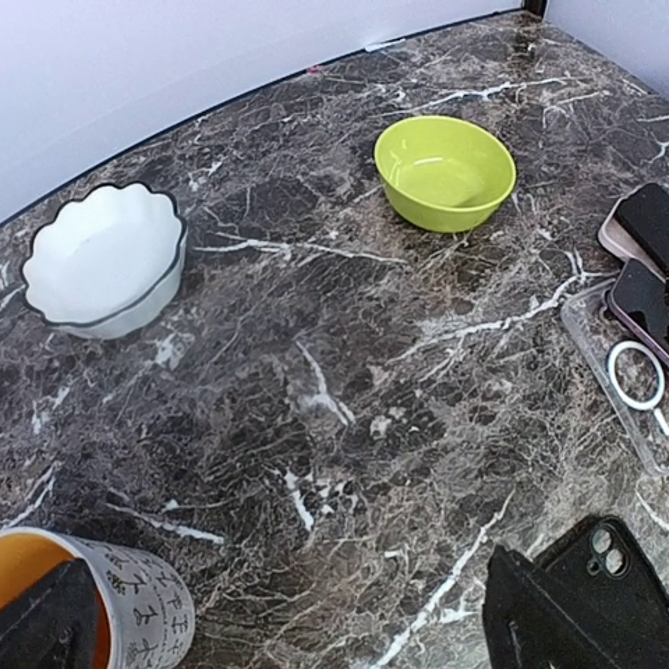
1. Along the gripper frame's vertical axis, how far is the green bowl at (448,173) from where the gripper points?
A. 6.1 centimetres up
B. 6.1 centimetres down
A. 6.1 centimetres up
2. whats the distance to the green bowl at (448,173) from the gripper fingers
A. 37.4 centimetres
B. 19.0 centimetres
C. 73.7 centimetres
A. 37.4 centimetres
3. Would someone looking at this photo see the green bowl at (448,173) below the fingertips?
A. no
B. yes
A. no
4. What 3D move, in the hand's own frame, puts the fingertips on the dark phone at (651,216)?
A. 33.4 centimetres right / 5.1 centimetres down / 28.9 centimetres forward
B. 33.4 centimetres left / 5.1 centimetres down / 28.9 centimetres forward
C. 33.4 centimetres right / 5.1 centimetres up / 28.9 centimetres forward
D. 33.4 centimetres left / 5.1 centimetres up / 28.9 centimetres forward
C. 33.4 centimetres right / 5.1 centimetres up / 28.9 centimetres forward
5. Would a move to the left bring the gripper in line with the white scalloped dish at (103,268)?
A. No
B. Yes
B. Yes
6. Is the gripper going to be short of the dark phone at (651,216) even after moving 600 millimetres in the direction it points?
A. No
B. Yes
A. No
